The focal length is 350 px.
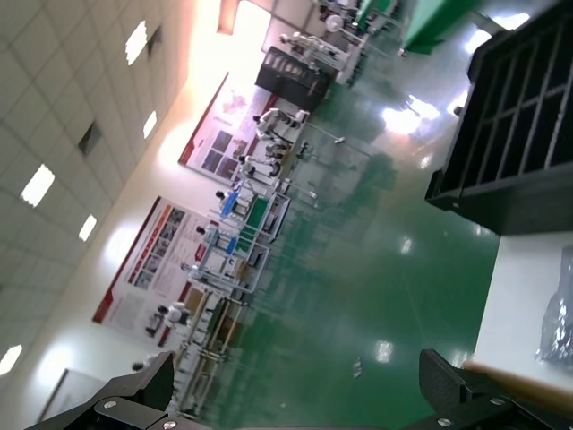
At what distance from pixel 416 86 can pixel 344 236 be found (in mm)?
1656

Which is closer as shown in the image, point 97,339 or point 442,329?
point 442,329

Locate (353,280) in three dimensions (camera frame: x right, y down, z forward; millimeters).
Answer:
(599, 584, 3045)

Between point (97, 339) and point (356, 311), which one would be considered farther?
point (97, 339)

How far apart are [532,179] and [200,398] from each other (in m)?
6.776

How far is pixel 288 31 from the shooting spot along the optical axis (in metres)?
7.842

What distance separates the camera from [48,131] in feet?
14.424

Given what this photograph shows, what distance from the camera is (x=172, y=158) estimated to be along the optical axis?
25.668 ft

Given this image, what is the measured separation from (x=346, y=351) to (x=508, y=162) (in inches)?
95.20

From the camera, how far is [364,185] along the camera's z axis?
3.718 metres

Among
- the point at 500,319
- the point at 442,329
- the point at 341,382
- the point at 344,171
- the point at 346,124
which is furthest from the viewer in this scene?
the point at 346,124

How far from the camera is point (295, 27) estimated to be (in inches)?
303.87

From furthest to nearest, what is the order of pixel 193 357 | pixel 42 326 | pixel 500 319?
pixel 42 326, pixel 193 357, pixel 500 319

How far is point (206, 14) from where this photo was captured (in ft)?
23.851

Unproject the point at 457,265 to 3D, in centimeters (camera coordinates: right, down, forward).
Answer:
(93.4, 28.1, 187.7)

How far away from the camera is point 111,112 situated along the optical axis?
5.616 metres

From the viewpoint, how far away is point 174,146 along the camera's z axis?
7895 millimetres

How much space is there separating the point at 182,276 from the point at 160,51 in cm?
425.5

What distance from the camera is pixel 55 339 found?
6.499m

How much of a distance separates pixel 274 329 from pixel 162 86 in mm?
5204

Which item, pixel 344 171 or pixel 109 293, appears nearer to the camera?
pixel 344 171

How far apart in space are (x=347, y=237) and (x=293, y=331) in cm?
124.3

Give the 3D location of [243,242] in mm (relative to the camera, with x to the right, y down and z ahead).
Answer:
(-779, 564, 6862)
